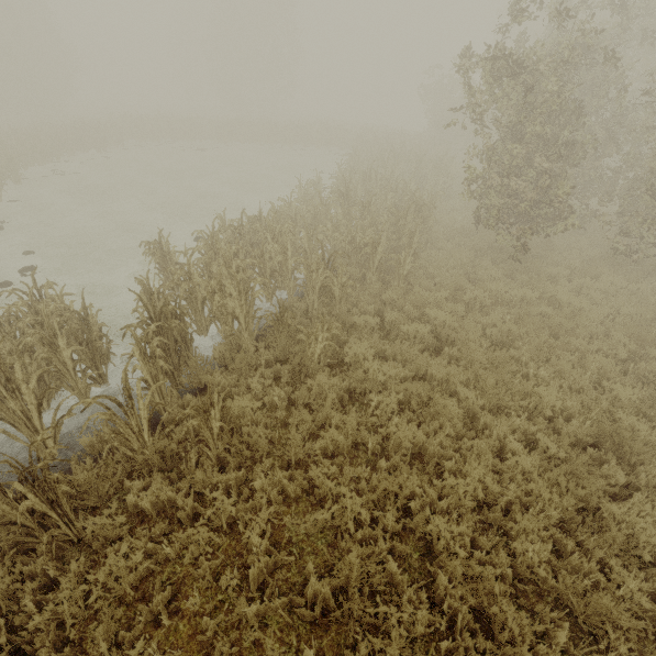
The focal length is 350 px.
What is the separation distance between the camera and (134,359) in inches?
288

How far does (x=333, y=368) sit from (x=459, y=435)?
2.61 metres

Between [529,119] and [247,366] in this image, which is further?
[529,119]

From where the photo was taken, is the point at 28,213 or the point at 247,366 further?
the point at 28,213

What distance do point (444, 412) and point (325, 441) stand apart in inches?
74.3

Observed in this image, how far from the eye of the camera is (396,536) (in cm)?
430

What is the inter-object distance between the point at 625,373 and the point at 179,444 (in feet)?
28.1

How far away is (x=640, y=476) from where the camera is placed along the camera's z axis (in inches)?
194

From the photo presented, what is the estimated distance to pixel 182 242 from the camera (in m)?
13.5

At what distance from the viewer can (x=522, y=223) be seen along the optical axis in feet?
37.2

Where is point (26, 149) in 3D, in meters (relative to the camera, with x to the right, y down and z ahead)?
(-17.50, -10.33, 20.28)

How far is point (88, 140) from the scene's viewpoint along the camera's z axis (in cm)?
2495

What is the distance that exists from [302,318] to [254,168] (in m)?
20.0

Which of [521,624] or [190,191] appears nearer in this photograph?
[521,624]

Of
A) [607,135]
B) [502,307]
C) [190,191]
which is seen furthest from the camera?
[190,191]

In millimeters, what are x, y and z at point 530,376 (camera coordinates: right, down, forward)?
(3877, 933, 6802)

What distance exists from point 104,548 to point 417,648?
11.7ft

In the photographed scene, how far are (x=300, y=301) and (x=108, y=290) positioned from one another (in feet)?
19.4

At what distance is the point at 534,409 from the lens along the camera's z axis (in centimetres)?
602

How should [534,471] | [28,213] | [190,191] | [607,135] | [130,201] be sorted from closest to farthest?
[534,471], [607,135], [28,213], [130,201], [190,191]

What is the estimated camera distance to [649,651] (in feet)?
11.6

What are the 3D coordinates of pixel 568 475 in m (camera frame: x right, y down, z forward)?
(3.49, 2.14, 5.13)

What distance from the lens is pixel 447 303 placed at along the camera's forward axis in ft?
26.5
